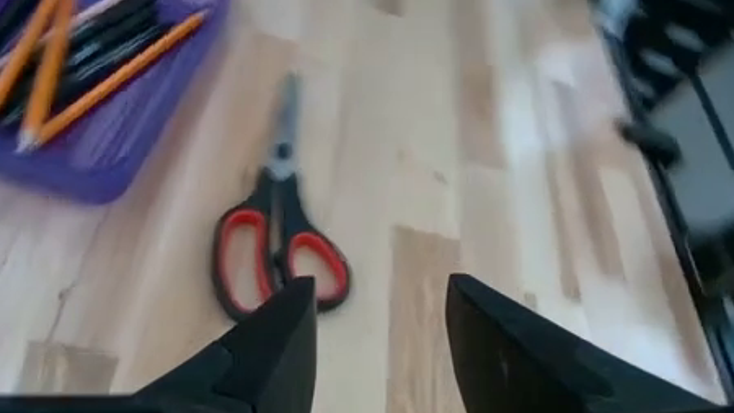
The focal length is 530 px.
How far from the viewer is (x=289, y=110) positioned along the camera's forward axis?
358 millimetres

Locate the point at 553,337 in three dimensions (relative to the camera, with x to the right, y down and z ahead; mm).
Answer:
(27, 19, 78)

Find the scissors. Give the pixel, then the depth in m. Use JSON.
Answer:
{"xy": [279, 235], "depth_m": 0.297}

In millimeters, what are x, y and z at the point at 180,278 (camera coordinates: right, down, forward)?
(-97, 37, 268)

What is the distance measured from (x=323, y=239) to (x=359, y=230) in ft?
0.10

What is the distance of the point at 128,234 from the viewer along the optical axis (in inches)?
10.68

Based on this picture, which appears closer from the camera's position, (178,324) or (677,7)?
(178,324)

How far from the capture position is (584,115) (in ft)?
1.59

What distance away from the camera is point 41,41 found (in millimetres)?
307

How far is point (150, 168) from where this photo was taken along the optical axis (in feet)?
0.98

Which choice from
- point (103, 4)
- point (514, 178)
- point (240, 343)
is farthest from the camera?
point (514, 178)

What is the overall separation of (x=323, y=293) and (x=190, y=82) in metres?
0.17

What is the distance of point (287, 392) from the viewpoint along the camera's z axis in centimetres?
7.2

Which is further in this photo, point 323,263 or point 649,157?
point 649,157

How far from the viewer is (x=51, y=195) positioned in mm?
265

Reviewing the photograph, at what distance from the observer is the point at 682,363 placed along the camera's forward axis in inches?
13.94

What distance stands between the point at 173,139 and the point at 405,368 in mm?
190

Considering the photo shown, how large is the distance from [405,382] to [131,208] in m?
0.17
